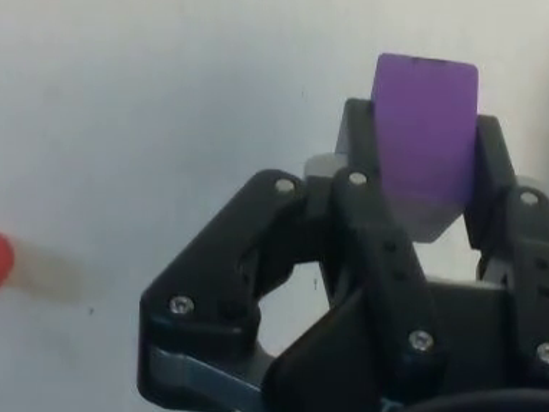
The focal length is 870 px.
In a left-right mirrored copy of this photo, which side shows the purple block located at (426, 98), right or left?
left
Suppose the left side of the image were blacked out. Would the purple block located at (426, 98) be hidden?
no
